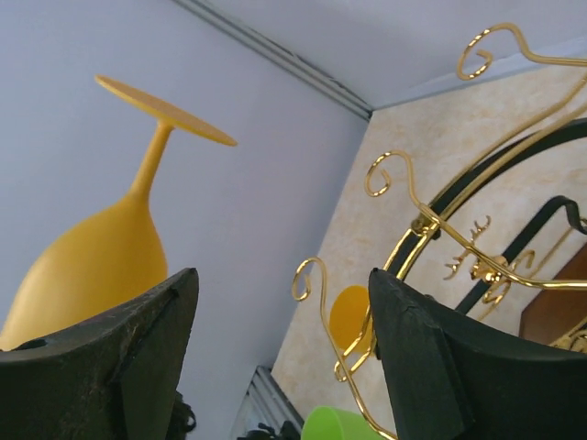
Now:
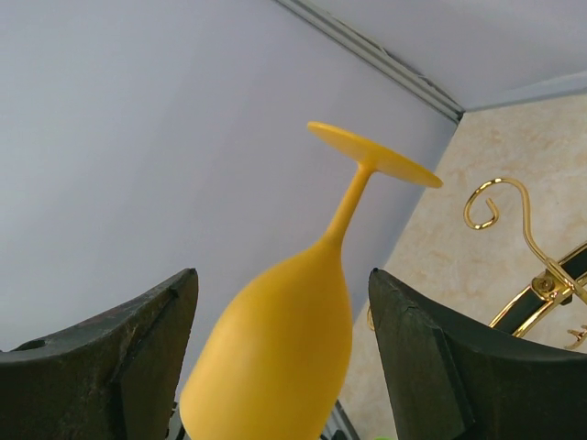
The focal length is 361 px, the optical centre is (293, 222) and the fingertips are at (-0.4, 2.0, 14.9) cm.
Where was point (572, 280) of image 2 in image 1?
[437, 216]
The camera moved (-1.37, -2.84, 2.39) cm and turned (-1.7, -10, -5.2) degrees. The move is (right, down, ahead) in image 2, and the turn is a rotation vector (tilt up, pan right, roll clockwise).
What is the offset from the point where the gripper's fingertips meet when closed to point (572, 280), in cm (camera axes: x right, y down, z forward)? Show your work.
Match in image 1: (437, 216)
Lens distortion: small
Corrected for the turn = (437, 216) rotated by (1.7, 10, 5.2) degrees = (517, 222)
Disparity in y = 222 - 280 = -58 px
Pixels from centre = 222 - 222 = 0 px
Depth = (focal length × move down - pixels from centre × move ahead) / disparity = (361 × (-2.84) - 0 × 2.39) / (-58) = (-1025.24 - 0) / (-58) = -1025.24 / (-58) = 17.7 cm
Right of the camera ≈ 13.9 cm
Down from the camera ≈ 2.9 cm
Offset = (right, down, depth) - fingertips = (13.9, 2.9, 17.7) - (-0.4, 2.0, 14.9) = (14.3, 0.9, 2.8) cm
Is that point where the fingertips would close? no
